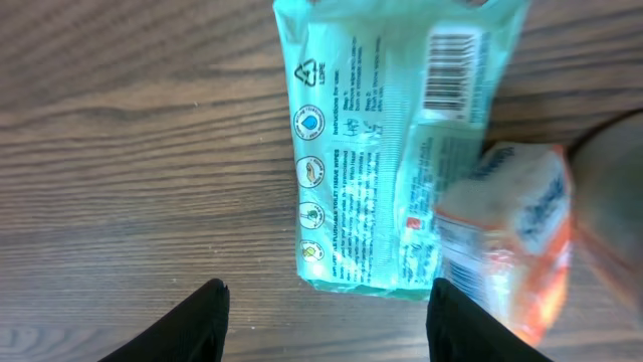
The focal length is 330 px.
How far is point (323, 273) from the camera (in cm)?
14.8
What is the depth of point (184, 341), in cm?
6.8
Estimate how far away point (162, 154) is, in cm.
16.6
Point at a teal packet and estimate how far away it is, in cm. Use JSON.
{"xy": [396, 61], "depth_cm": 10.9}
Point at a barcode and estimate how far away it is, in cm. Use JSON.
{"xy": [452, 46], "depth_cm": 10.4}
